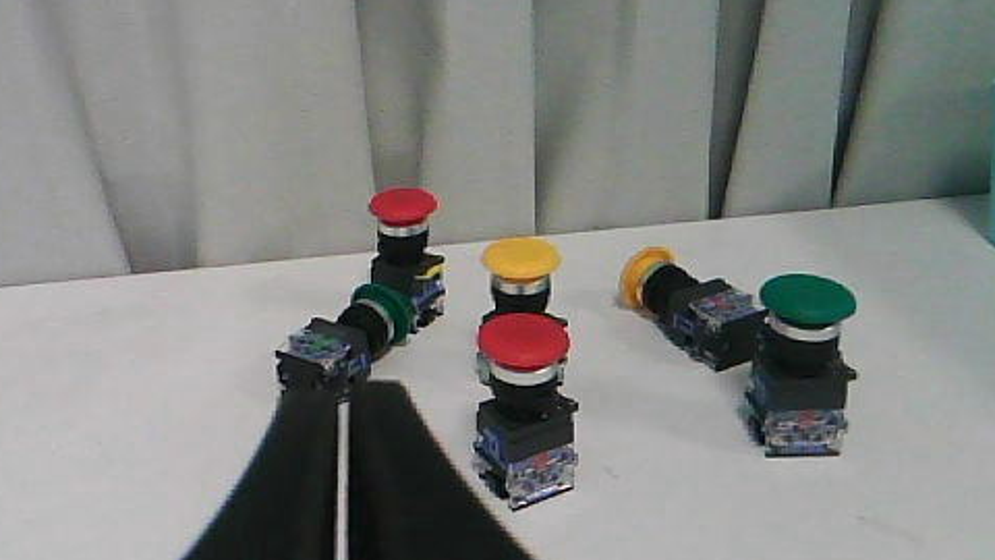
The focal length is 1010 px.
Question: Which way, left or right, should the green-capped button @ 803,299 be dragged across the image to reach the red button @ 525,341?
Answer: Left.

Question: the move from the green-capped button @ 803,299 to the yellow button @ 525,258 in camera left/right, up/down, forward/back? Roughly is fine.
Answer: Left: 108 millimeters; up: 14 millimeters; forward: 55 millimeters.

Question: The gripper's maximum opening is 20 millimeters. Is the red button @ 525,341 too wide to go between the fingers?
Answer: Yes.

